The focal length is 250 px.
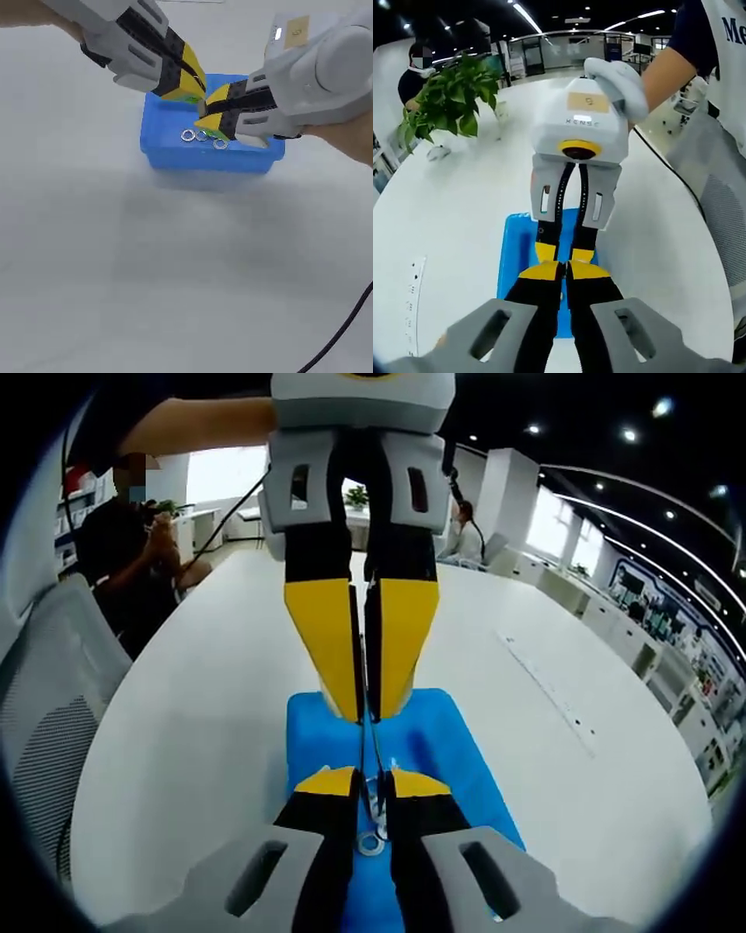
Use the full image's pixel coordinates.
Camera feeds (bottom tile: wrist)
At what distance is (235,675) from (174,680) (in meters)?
0.080

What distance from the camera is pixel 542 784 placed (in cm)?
17.6

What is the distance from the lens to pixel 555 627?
52.6 centimetres

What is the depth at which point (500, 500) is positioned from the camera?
298.9 cm

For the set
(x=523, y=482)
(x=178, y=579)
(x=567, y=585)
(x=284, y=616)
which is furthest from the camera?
(x=523, y=482)

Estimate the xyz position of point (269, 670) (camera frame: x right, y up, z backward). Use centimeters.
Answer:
(-11.4, -1.2, -25.1)

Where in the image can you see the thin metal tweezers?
[373, 775]

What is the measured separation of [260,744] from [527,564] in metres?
3.493

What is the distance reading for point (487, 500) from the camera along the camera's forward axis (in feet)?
10.640

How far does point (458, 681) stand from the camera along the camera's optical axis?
0.941ft

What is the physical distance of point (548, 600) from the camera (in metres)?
0.781

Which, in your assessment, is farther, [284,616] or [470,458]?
[470,458]

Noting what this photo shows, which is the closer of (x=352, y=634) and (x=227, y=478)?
(x=352, y=634)

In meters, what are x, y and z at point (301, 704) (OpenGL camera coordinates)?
(-0.050, -0.032, -0.161)

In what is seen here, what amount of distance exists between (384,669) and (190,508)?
15.938 ft

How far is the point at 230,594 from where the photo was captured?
1.272 feet

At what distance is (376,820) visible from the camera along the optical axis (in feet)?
0.465

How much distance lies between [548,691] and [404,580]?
1.110ft
